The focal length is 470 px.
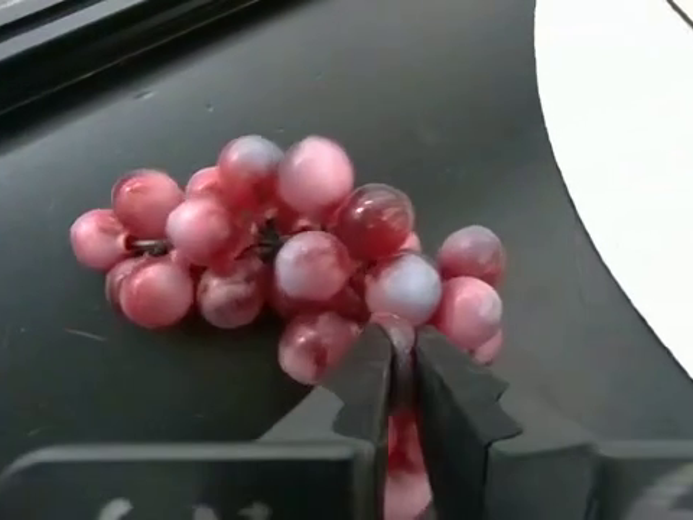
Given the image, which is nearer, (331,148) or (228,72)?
(331,148)

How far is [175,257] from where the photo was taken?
0.132 m

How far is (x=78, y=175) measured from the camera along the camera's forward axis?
0.534 ft

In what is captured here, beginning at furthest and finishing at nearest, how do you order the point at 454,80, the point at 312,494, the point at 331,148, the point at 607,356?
the point at 454,80 > the point at 607,356 > the point at 331,148 > the point at 312,494

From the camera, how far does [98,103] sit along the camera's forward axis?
17.1 centimetres

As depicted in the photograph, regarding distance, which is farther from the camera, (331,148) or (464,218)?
(464,218)

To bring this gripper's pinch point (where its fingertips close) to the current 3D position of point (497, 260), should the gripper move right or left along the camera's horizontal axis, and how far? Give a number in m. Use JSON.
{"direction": "right", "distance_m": 0.029}

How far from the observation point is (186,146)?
168mm

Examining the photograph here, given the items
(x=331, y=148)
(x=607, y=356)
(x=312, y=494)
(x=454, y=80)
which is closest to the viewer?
(x=312, y=494)

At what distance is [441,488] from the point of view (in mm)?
76

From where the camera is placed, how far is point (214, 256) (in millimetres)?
126

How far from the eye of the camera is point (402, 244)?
12.3 centimetres

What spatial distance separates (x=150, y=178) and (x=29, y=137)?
0.213ft

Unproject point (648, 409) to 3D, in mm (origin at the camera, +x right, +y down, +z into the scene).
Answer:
(99, 49, 149)

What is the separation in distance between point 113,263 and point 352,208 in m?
0.076

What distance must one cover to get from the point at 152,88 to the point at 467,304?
0.138 metres

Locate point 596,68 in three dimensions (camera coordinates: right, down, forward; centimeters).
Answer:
(10.1, -7.7, 18.5)

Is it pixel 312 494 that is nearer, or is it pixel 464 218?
pixel 312 494

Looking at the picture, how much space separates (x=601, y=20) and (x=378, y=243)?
0.510 ft

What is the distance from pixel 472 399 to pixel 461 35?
166 mm

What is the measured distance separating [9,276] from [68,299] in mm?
21

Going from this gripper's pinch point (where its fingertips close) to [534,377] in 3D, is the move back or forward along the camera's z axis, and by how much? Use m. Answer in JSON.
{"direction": "forward", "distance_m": 0.041}

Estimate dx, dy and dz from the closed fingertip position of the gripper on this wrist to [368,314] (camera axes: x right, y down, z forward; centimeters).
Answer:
(-0.7, -0.6, 1.4)

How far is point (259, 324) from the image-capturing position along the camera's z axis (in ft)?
0.496

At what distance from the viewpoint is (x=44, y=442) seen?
13.8 centimetres

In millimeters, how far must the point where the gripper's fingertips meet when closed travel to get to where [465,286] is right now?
25

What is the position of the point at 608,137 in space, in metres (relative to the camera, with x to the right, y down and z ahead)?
(0.100, -0.047, 0.176)
